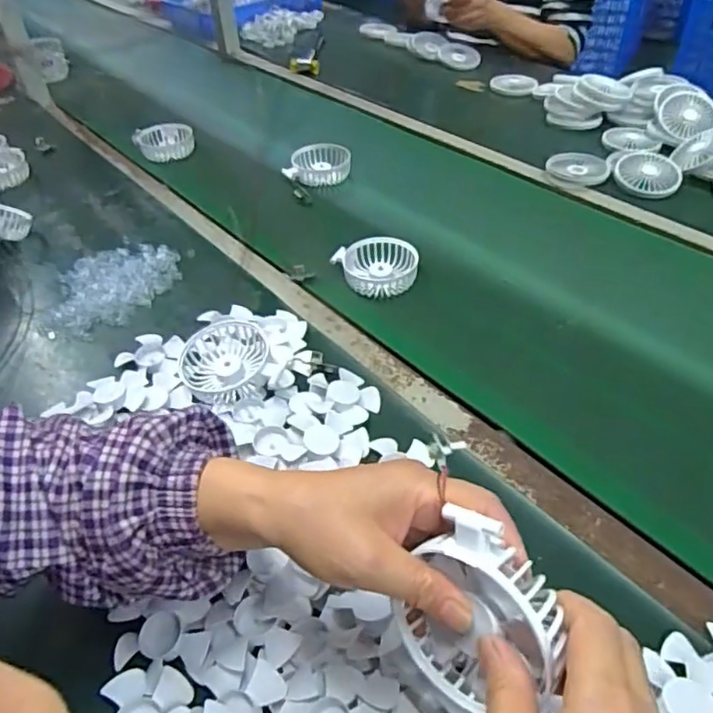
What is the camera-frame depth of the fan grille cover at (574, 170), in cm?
87.8
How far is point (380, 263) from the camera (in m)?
0.72
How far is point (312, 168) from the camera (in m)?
0.93
